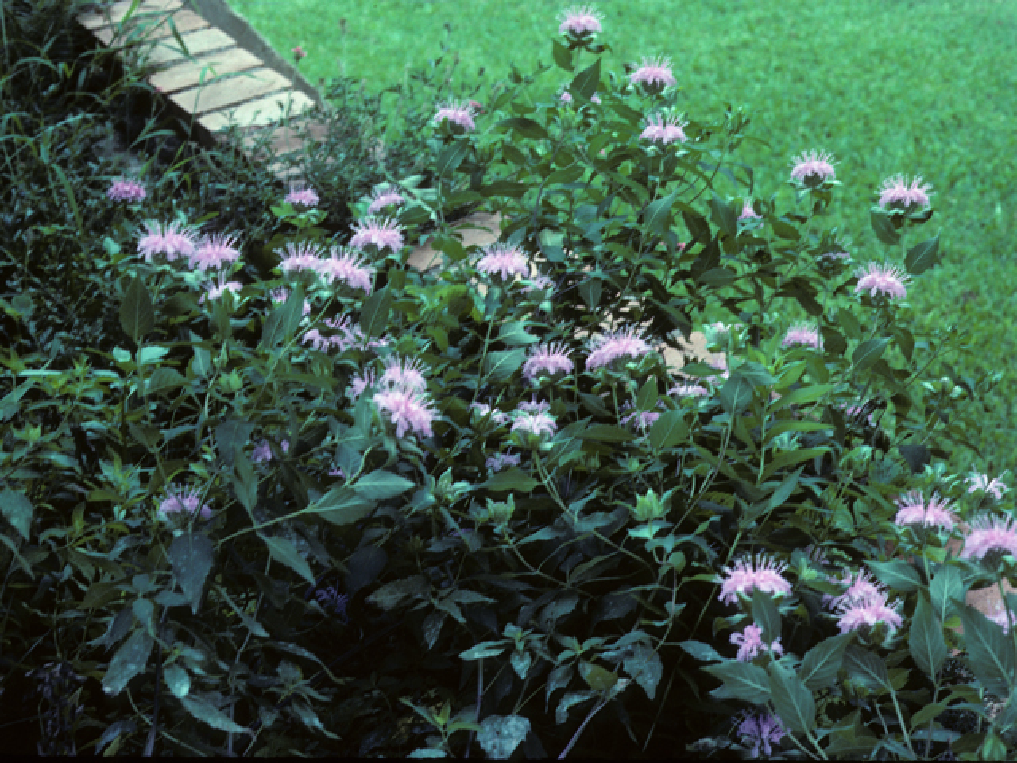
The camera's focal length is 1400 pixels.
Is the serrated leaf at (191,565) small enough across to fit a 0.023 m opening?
No.
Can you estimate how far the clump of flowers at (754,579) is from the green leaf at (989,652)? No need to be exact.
Approximately 0.2 m.
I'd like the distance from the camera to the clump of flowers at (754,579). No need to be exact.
Approximately 1.3 m.
